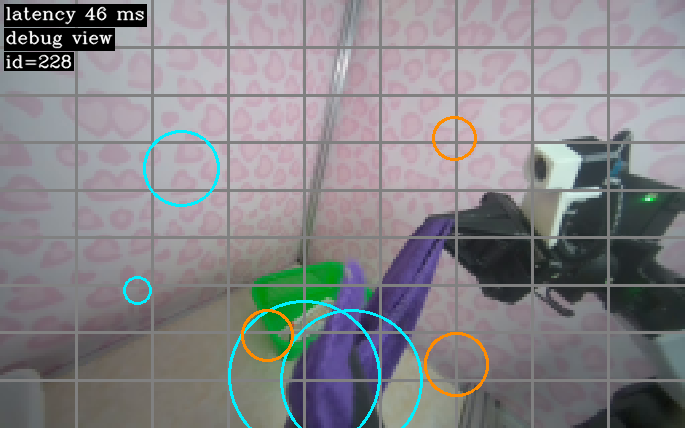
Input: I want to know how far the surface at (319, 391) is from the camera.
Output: That's 0.065 meters.
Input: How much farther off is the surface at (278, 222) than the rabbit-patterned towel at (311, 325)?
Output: My estimate is 0.232 meters.
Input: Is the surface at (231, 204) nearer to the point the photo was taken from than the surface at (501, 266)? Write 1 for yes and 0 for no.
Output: 0
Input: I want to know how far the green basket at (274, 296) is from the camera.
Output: Looks like 0.793 meters.
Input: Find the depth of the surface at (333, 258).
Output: About 1.000 meters.
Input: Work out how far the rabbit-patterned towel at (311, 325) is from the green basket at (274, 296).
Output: My estimate is 0.185 meters.
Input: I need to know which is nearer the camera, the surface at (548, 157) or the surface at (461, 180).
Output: The surface at (548, 157) is nearer.
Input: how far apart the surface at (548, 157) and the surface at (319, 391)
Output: They're about 0.233 meters apart.
